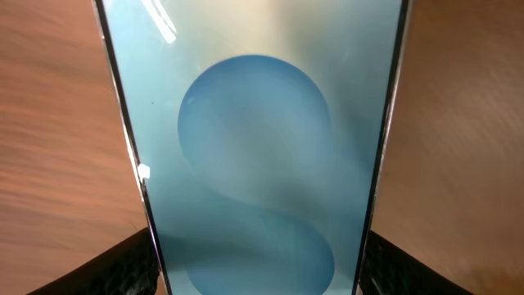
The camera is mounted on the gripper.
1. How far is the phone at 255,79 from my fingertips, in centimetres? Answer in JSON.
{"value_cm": 5.8}
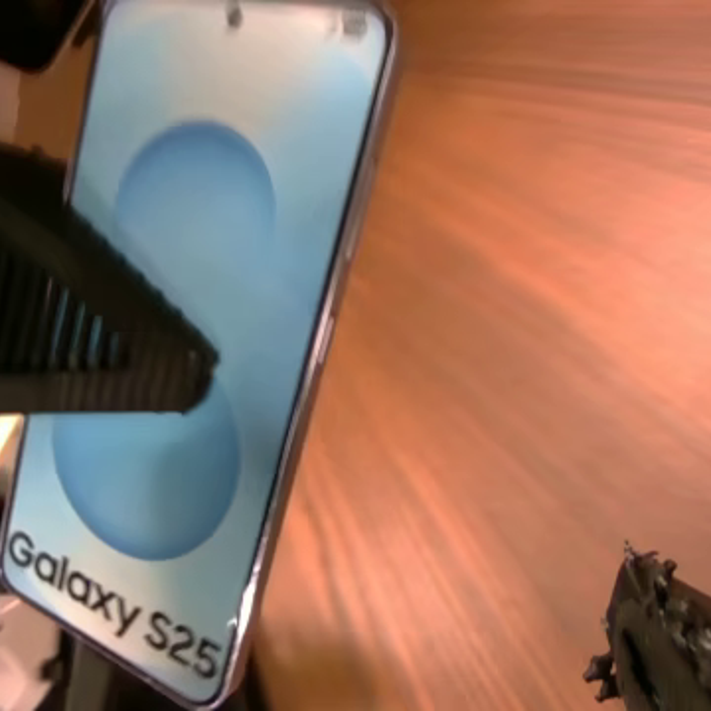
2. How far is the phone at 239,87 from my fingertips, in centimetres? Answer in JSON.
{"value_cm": 8.9}
